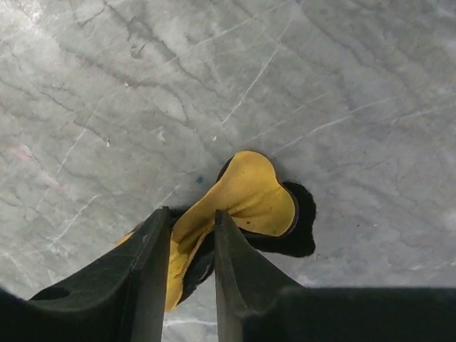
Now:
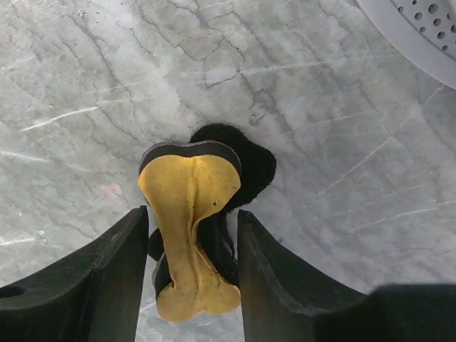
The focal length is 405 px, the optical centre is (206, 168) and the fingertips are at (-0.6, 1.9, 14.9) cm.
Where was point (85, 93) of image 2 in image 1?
out of view
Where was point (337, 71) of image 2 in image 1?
out of view
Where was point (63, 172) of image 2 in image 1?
out of view
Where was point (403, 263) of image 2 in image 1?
[335, 183]
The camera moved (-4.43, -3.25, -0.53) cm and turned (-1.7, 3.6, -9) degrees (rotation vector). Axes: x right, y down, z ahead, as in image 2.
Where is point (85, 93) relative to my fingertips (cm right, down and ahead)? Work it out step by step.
In image 1: out of view, so can't triangulate
Depth ≈ 14.4 cm
Right of the camera = (x − centre x) × depth / focal length = (85 − 206) × 14.4 / 405 = -4.3 cm
Down from the camera = (y − centre y) × depth / focal length = (93 − 168) × 14.4 / 405 = -2.7 cm
From the fingertips = (right, down, depth) − fingertips = (-4.3, -2.7, 14.4) − (-0.6, 1.9, 14.9) = (-3.7, -4.6, -0.5) cm
Would the fingertips close on that exact spot? no
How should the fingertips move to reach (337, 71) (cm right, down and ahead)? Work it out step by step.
In image 1: out of view, so can't triangulate
Depth ≈ 13.8 cm
Right of the camera = (x − centre x) × depth / focal length = (337 − 206) × 13.8 / 405 = 4.5 cm
Down from the camera = (y − centre y) × depth / focal length = (71 − 168) × 13.8 / 405 = -3.3 cm
From the fingertips = (right, down, depth) − fingertips = (4.5, -3.3, 13.8) − (-0.6, 1.9, 14.9) = (5.1, -5.2, -1.1) cm
Would the fingertips close on that exact spot? no
